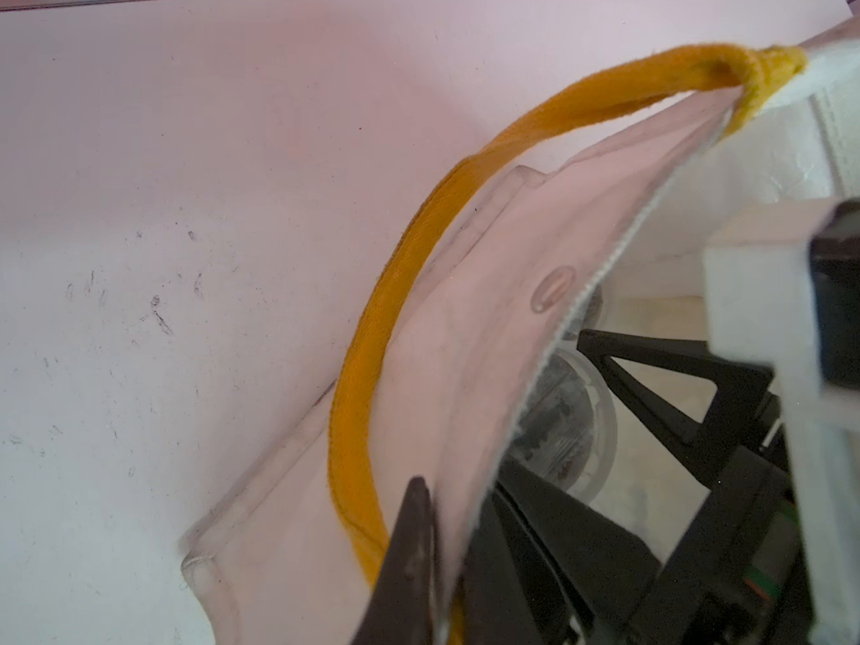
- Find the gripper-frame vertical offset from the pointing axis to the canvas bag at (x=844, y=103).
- Move the gripper 6.4 centimeters up.
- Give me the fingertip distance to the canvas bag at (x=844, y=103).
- My estimate: 19.5 centimeters.
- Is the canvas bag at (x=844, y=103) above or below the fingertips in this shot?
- In the shot, the canvas bag at (x=844, y=103) is above the fingertips.
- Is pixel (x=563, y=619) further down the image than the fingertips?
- Yes.
